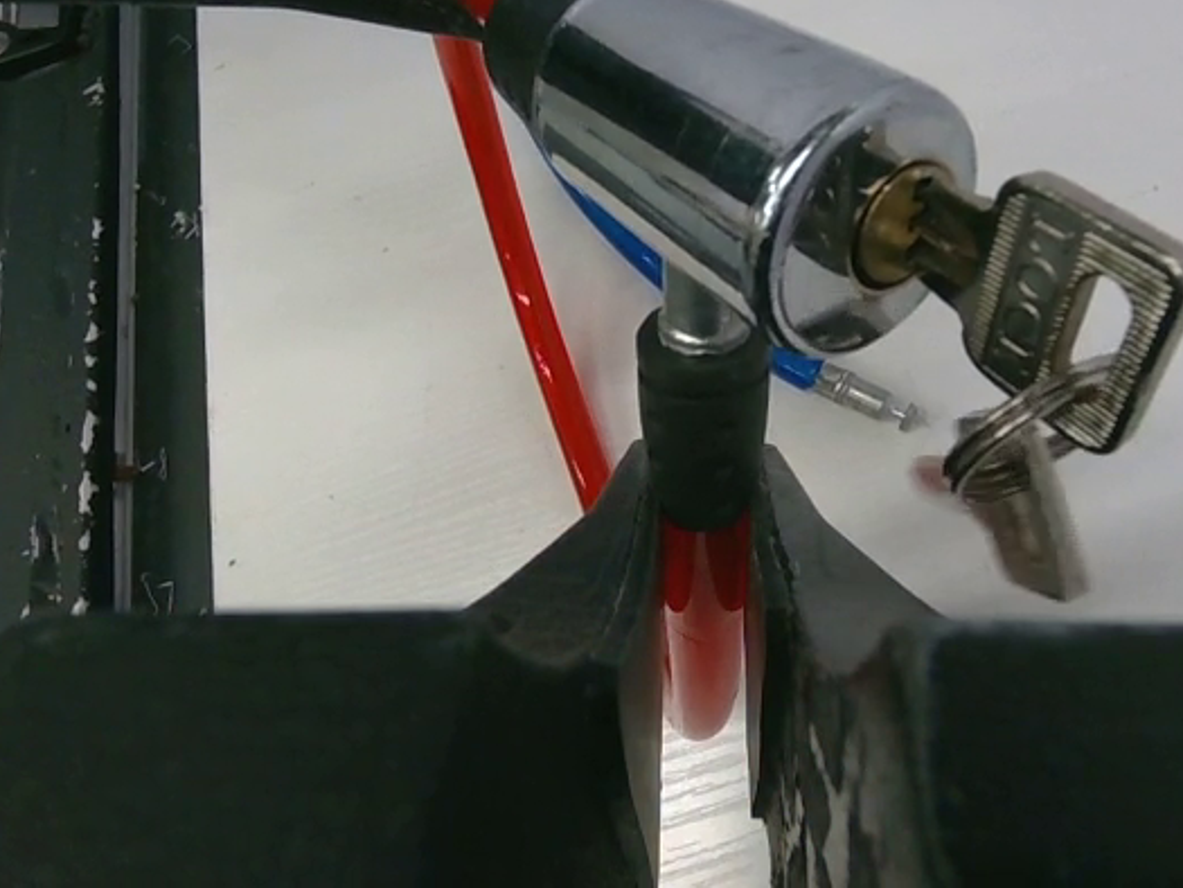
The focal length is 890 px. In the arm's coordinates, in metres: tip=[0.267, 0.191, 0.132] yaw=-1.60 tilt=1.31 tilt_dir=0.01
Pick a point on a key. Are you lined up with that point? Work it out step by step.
Key: at (1012, 262)
Spot straight below the gripper: (709, 467)
Error right in the image ≈ 0.037 m
Error up in the image ≈ -0.007 m (as if seen from straight overhead; perspective puts the point's pixel above the landing spot)
Image right, in the arm's axes = (cos(yaw), sin(yaw)) = (cos(-1.60), sin(-1.60)) = (-0.029, -1.000)
Image up, in the arm's axes = (-sin(yaw), cos(yaw)) = (1.000, -0.029)
Move = error right × image right + error up × image up = 0.037 × (-0.029, -1.000) + (-0.007) × (1.000, -0.029) = (-0.008, -0.037) m
Goal = tip + move = (0.267, 0.191) + (-0.008, -0.037) = (0.259, 0.154) m
Distance to move = √((-0.008)² + (-0.037)²) = 0.038 m
Lined up (within 0.02 m)? 0.038 ≥ 0.02, so no
